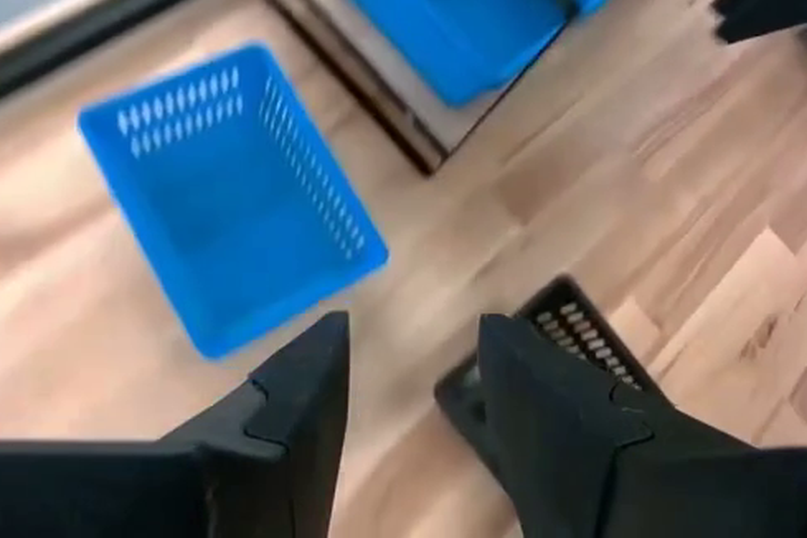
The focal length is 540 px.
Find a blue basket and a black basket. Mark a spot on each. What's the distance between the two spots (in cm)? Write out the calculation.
Blue basket: pixel (251, 225), depth ~ 34.5 cm
Black basket: pixel (560, 312), depth ~ 34.2 cm
Difference in the image plane ~ 20.6 cm
Depth difference = 34.5 - 34.2 = 0.3 cm
Distance = sqrt(difference in the image plane**2 + depth difference**2) = sqrt(20.6**2 + 0.3**2) = 20.6 cm
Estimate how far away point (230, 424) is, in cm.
6.2
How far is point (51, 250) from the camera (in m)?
0.320
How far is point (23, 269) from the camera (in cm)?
31.4
